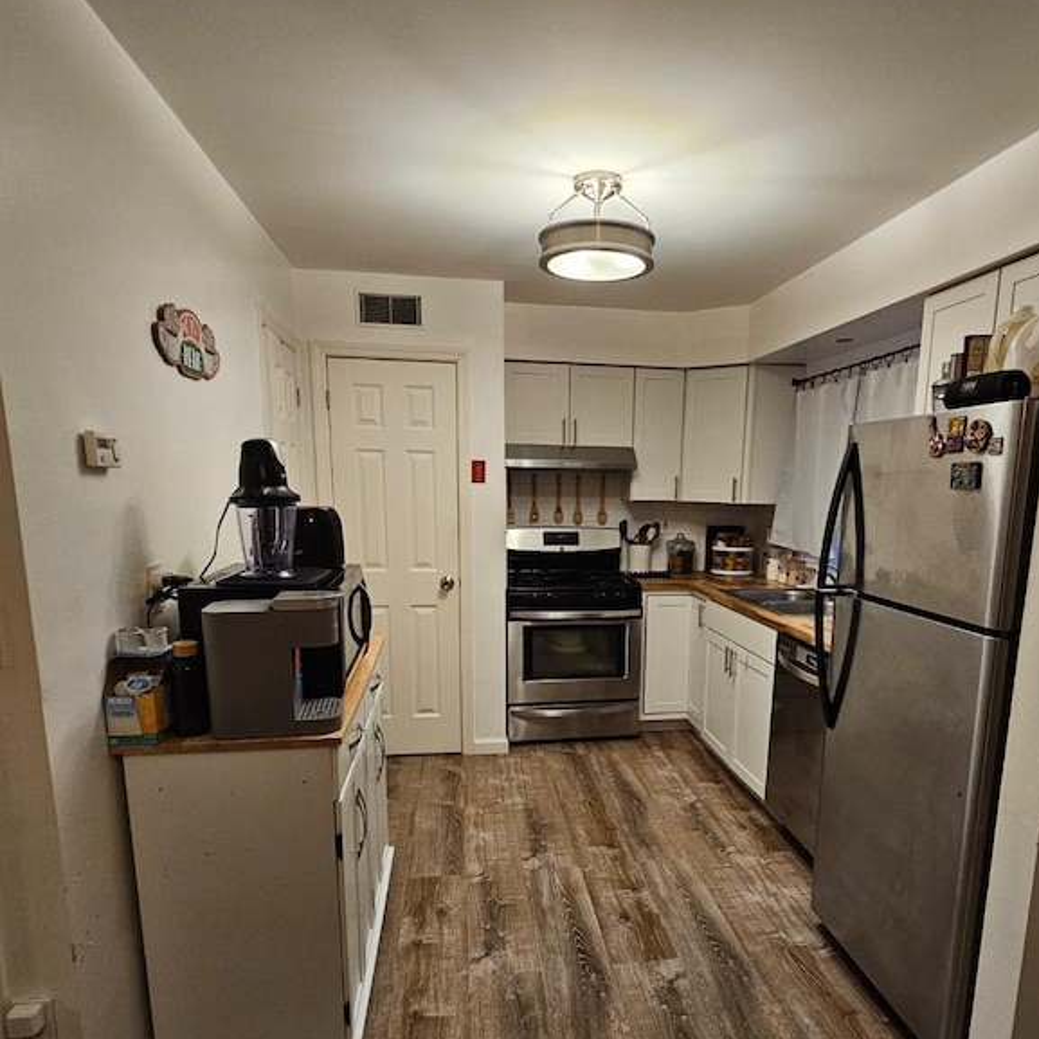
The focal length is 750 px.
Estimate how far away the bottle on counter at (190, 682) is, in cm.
168.4
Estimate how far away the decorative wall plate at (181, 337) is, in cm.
201.2
